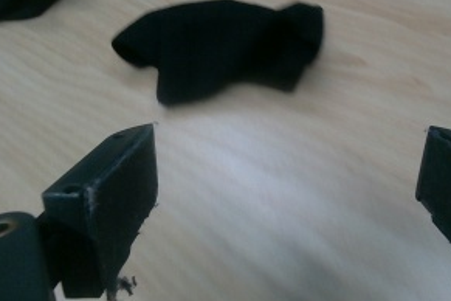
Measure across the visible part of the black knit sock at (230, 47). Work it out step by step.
Actual size ≈ 12.9 cm
Opposite edges: (126, 60), (322, 37)
Apparent size = sqrt((322 - 126)^2 + (60 - 37)^2) = 197 px
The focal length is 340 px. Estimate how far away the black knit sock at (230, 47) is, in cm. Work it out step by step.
Depth = focal length * actual size / apparent size = 340 * 12.9 / 197 = 22.3 cm
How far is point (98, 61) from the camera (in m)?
0.230
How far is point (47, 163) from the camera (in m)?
0.178
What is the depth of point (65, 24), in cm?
26.2
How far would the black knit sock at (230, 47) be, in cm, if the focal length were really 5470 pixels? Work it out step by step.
Depth = focal length * actual size / apparent size = 5470 * 12.9 / 197 = 358.2 cm
